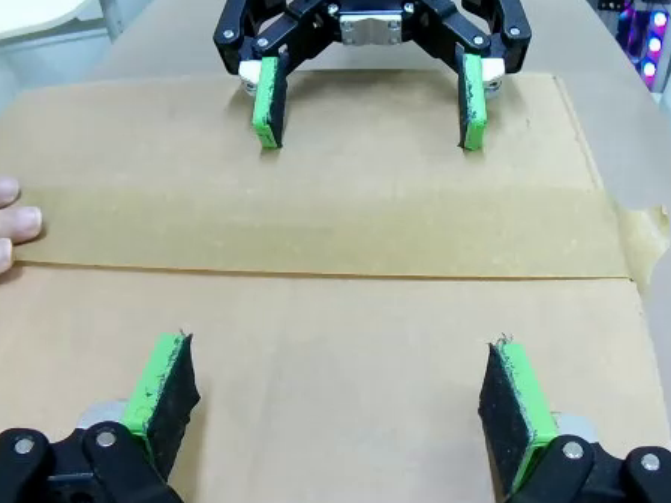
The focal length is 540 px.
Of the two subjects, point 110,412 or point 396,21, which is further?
point 396,21

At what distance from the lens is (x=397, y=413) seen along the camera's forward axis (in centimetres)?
15.3

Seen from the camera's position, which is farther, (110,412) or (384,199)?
(384,199)

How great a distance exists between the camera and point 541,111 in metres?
0.273

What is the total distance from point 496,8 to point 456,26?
32 mm

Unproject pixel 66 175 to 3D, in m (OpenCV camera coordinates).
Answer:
(-0.149, -0.042, 0.274)

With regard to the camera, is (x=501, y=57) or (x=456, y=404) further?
(x=501, y=57)

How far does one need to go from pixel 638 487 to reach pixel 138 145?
0.268 meters

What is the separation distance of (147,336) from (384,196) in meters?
0.118

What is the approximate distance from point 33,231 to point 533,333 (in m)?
0.221

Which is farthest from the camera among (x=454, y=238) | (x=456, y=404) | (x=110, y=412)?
(x=454, y=238)

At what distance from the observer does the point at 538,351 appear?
162 mm

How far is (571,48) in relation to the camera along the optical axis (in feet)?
1.717

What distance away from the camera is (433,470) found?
0.139m

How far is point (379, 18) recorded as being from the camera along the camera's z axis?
0.259m

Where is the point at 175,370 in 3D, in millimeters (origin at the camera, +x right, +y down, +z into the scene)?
(-39, 30, 127)

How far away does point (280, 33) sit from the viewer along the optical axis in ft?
0.852

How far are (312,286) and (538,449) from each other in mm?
105

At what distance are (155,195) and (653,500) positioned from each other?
23.7cm

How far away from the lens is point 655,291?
0.296 m

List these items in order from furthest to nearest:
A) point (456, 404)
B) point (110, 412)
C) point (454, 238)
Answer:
point (454, 238) → point (456, 404) → point (110, 412)

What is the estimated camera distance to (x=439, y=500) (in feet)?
0.438

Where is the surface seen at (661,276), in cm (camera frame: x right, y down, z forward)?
(20.8, 1.7, 30.3)
